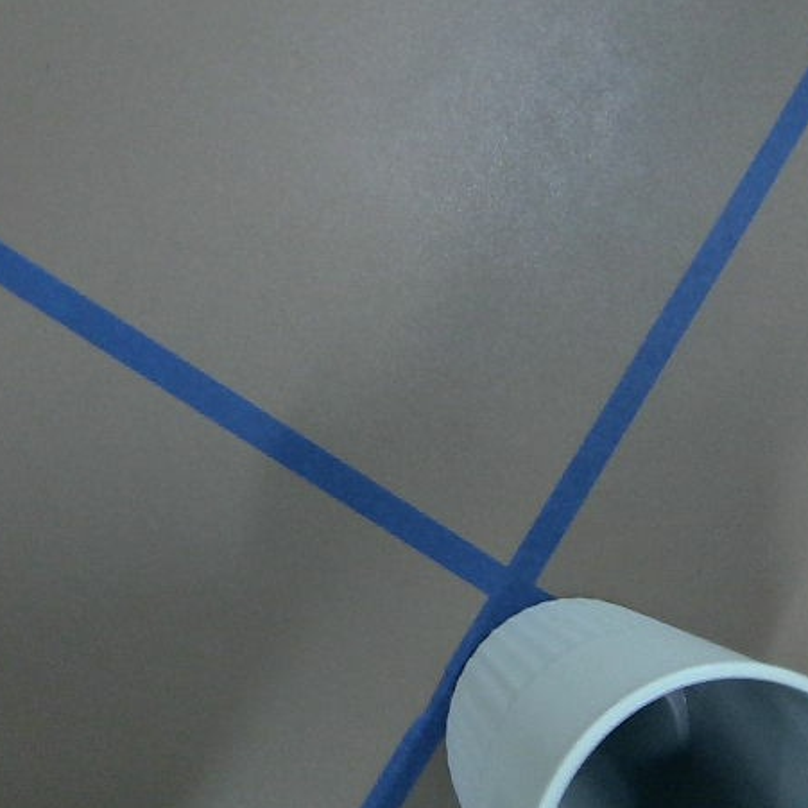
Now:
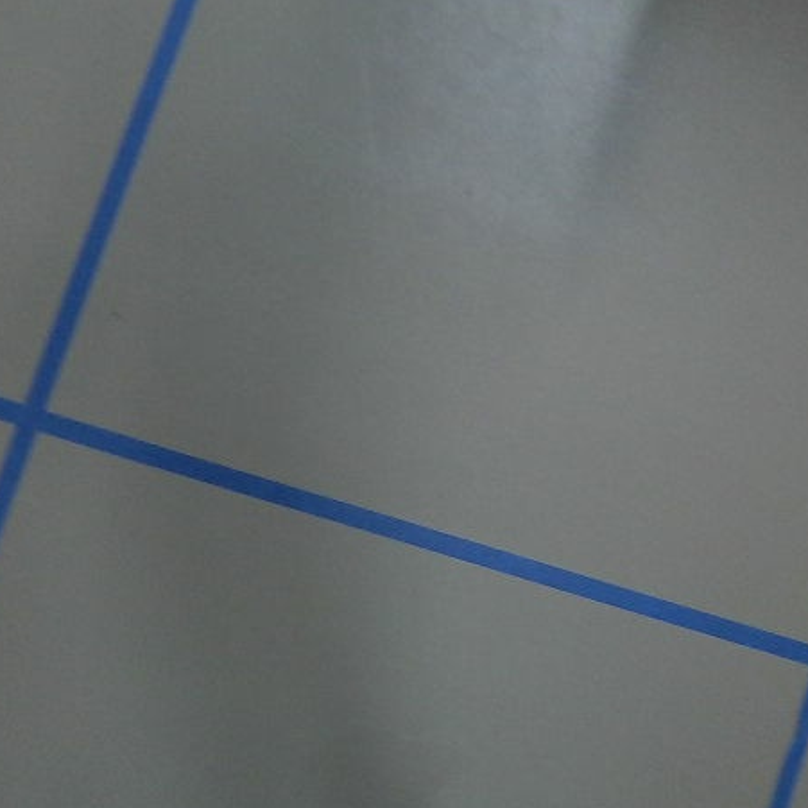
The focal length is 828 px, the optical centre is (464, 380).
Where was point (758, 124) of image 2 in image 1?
out of view
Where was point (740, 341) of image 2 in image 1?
[500, 58]
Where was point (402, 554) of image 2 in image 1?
out of view
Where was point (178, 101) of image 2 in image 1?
out of view
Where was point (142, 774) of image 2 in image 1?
out of view
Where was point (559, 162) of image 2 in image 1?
out of view
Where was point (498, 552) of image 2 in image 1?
[1, 247]
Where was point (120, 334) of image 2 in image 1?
out of view
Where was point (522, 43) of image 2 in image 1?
out of view
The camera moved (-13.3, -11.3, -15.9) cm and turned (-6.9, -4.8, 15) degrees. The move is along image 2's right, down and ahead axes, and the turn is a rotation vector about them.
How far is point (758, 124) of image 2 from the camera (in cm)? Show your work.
Match in image 1: out of view, so can't triangulate
Estimated depth ≈ 40.4 cm
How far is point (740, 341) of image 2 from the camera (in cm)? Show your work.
Match in image 1: (500, 58)
Lens distortion: small
Corrected for the turn = (500, 58) rotated by (6.9, 4.8, -15) degrees = (470, -71)
Disparity in y = -71 - 341 = -412 px
Pixels from centre = -71 - 380 = -451 px
Depth = (focal length * move down - pixels from centre * move ahead) / disparity = (828 * (-11.3) - (-451) * (-15.9)) / (-412) = (-9356.4 - 7170.9) / (-412) = -16527.3 / (-412) = 40.1 cm
